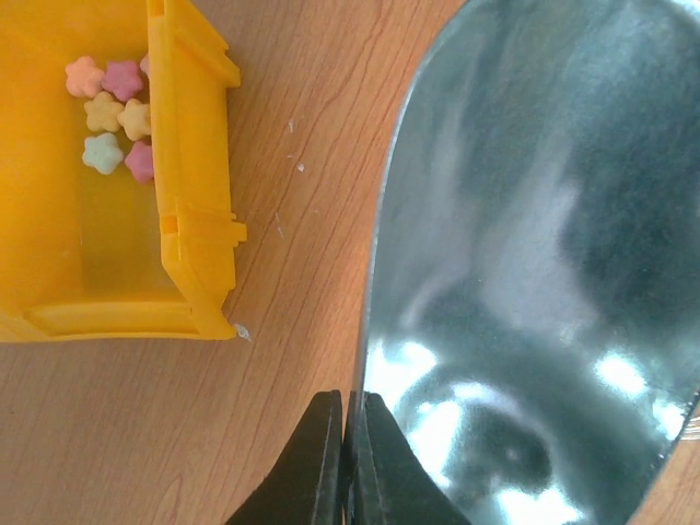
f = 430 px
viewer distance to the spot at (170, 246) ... 0.173 metres
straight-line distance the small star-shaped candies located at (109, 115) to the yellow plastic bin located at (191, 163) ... 0.095 metres
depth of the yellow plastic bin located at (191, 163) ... 0.192 metres
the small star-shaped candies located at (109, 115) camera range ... 0.245 metres
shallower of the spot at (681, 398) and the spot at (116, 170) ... the spot at (681, 398)
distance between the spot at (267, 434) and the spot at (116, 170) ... 0.182 metres
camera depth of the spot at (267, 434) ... 0.249 metres
